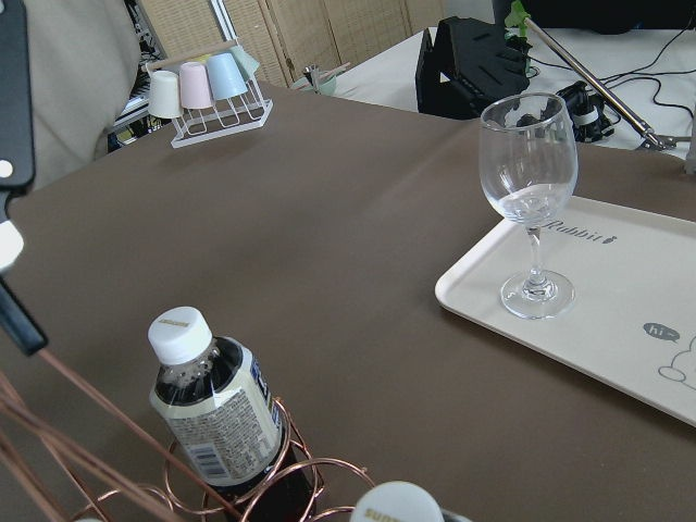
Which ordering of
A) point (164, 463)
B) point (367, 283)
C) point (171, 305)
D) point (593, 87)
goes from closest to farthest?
point (164, 463) < point (367, 283) < point (171, 305) < point (593, 87)

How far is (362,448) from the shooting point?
427 millimetres

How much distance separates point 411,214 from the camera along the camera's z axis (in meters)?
0.680

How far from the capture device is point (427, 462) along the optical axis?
40.1cm

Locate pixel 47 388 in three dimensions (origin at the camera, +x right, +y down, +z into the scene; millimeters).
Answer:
(-368, 158, 612)

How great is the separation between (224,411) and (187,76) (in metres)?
0.958

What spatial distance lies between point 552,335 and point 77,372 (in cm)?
54.9

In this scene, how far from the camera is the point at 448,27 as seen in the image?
1.004m

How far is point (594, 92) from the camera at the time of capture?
39.81 inches

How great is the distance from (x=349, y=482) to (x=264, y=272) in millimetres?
332

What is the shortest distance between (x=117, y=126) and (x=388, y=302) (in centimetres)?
162.0

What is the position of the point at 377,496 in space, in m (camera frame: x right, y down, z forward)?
(0.009, 0.077, 0.162)

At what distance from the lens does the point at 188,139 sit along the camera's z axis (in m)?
1.175

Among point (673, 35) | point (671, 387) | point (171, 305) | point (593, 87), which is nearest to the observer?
point (671, 387)

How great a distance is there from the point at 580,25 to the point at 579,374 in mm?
1229

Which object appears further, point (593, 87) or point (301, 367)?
point (593, 87)

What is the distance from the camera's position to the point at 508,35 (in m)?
1.140

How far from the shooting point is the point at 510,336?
0.463m

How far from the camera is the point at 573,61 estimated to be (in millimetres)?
1043

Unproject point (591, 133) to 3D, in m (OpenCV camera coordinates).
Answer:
(0.400, -0.209, 0.831)

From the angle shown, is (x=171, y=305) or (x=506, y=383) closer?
(x=506, y=383)

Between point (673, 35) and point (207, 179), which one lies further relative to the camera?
point (673, 35)
